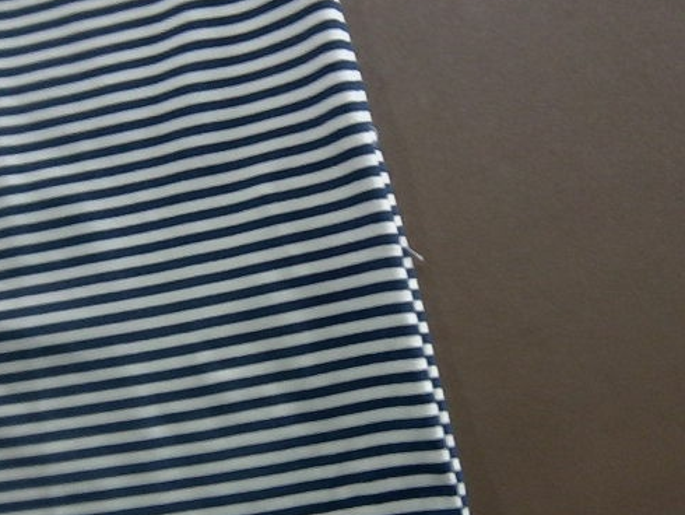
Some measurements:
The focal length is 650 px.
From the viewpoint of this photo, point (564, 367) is 7 inches away.
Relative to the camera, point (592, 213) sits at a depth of 7 inches.
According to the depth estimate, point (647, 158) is 7 inches from the camera.
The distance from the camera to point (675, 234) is 7 inches.
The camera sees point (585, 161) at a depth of 7 inches.
